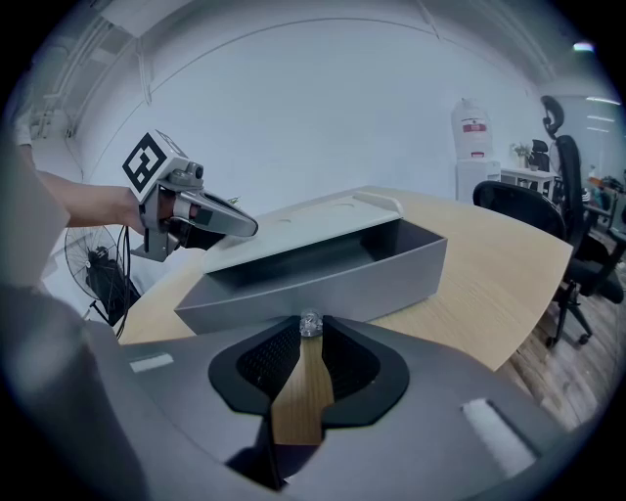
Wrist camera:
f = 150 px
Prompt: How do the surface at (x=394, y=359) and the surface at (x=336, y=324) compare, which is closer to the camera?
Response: surface at (x=394, y=359)

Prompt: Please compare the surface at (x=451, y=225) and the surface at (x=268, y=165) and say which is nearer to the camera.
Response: surface at (x=451, y=225)

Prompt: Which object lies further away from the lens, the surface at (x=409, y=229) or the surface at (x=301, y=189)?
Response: surface at (x=301, y=189)

